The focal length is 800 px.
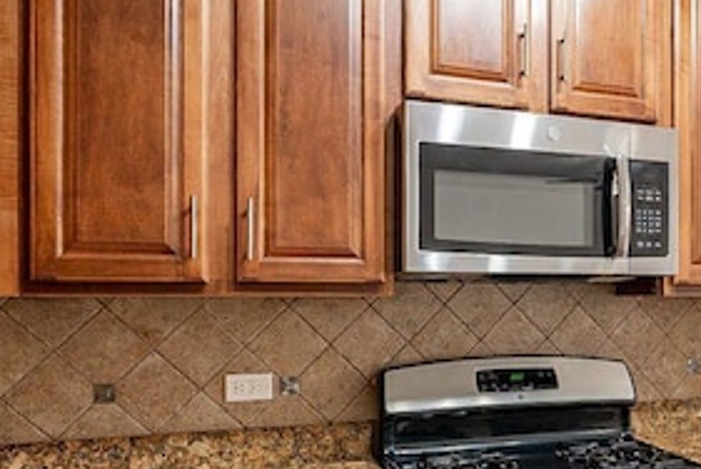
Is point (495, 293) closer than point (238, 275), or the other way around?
point (238, 275)

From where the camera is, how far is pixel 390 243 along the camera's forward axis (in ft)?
6.71

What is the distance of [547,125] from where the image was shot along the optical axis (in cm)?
206

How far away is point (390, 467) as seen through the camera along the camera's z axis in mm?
2095

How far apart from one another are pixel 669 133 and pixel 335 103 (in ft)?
3.04

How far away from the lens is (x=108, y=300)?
223cm

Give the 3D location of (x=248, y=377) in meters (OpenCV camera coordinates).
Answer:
(-0.27, 0.40, 2.27)

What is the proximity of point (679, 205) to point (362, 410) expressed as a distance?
110cm

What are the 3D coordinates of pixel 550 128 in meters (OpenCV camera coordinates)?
(0.53, -0.28, 2.06)

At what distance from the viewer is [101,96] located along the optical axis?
1934 millimetres

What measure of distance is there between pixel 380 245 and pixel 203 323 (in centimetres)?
56

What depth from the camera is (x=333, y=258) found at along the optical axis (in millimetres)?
2007

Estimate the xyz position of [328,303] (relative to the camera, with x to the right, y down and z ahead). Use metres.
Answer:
(-0.05, 0.20, 2.33)

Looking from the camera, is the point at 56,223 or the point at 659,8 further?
the point at 659,8

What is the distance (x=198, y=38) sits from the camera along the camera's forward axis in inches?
77.7

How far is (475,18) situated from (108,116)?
0.92 meters

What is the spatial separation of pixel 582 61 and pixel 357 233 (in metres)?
0.80

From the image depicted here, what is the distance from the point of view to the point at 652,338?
2.54 meters

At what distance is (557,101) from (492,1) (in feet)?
1.02

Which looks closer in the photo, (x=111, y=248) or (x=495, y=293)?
(x=111, y=248)

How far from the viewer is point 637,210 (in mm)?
2090
